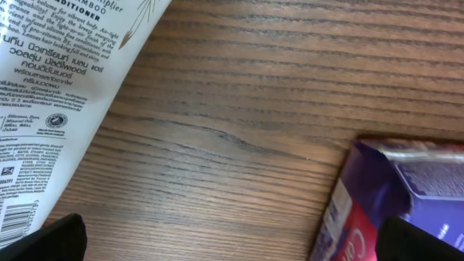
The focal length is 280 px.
gripper advance needed to reach the barcode ... 0.028m
the barcode lateral offset from jaws ... 0.100m left
